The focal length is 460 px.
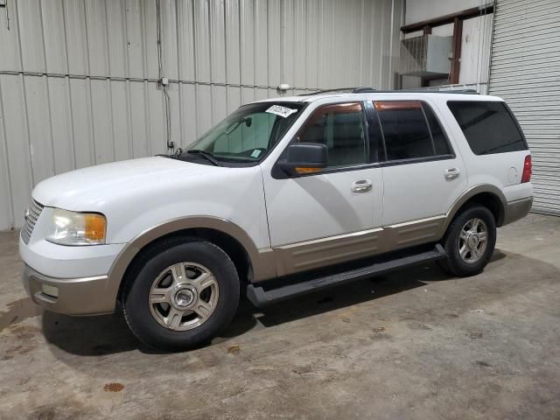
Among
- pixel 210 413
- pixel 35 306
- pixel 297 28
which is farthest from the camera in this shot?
pixel 297 28

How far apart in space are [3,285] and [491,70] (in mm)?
9076

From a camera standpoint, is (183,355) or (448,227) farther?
(448,227)

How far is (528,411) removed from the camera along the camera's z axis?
8.25 feet

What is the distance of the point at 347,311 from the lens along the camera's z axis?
12.9ft

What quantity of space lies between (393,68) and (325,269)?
27.4 feet

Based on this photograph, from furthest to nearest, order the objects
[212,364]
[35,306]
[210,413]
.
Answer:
[35,306] > [212,364] > [210,413]

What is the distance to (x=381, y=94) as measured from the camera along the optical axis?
13.2 ft

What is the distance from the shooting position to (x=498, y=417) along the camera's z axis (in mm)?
2461

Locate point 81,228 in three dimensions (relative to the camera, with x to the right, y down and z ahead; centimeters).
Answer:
(-124, 12, 284)

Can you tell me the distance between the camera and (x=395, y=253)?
13.9 feet

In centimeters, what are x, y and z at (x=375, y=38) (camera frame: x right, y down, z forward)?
(218, -391, 1035)

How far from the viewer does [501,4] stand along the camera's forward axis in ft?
28.8

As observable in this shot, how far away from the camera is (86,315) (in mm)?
2898

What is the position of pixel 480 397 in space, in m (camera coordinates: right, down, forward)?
(1.16, 1.09, 2.64)

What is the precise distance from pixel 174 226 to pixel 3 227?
521 cm

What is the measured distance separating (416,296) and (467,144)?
5.09 ft

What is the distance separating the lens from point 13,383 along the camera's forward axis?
281 centimetres

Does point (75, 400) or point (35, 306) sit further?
point (35, 306)

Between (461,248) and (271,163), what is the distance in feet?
7.92

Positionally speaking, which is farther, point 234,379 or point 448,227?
point 448,227

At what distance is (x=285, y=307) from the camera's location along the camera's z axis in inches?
158

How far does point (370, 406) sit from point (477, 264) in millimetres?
2747
